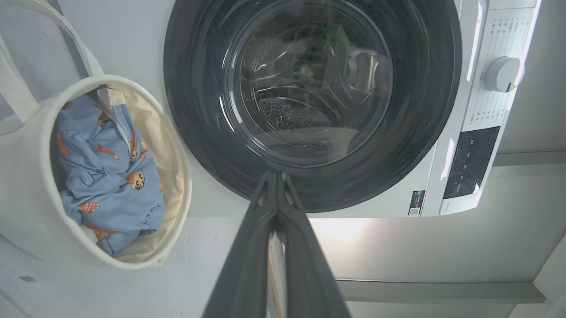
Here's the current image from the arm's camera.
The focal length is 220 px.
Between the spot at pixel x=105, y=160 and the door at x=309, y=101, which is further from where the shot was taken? door at x=309, y=101
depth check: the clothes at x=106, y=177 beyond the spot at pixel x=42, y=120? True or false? true
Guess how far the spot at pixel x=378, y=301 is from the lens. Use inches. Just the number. 71.9
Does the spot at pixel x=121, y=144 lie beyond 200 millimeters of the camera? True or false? true
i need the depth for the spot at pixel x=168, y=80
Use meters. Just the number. 0.375
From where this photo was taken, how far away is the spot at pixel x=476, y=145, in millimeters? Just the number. 406
